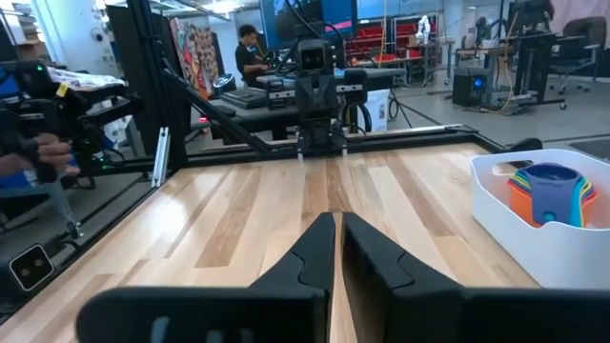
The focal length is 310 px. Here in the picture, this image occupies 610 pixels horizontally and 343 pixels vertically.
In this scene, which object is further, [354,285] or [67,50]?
[67,50]

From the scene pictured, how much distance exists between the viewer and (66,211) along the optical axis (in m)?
2.046

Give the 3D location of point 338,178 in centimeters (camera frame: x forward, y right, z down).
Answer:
(62.3, 5.8, 0.8)

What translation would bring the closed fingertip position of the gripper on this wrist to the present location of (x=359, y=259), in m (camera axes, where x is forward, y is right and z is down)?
(-0.033, 0.002, 0.002)

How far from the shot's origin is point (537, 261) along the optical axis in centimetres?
30.9

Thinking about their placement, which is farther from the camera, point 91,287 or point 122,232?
point 122,232

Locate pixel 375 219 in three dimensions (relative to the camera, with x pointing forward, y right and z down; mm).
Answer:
(463, 97, 67)

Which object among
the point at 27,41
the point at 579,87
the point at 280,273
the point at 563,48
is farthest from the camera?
the point at 579,87

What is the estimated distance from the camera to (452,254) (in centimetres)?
36.9

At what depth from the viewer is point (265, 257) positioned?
401mm

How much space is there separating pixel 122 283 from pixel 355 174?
0.435 metres

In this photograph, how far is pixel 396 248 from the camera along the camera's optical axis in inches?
3.04

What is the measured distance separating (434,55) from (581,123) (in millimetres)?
2058

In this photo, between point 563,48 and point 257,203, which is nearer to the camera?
point 257,203

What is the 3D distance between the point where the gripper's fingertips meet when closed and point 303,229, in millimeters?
354

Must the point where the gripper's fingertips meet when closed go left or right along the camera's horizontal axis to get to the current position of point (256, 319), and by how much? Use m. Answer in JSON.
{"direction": "left", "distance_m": 0.017}

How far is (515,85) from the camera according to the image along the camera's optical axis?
445.6cm

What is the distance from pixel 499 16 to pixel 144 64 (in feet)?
16.636

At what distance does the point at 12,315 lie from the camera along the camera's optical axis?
1.120 feet

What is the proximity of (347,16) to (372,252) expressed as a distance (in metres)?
1.099

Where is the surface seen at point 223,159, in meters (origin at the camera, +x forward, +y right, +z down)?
(0.781, -0.219, -0.039)

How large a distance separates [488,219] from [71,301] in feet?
1.692

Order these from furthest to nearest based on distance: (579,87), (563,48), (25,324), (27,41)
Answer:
1. (579,87)
2. (563,48)
3. (27,41)
4. (25,324)

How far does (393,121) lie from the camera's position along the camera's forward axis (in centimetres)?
394.8

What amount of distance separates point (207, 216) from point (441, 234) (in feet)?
1.204

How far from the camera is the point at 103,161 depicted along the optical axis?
802mm

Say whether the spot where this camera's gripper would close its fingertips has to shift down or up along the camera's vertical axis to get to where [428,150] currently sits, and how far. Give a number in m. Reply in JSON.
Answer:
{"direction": "up", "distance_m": 0.077}
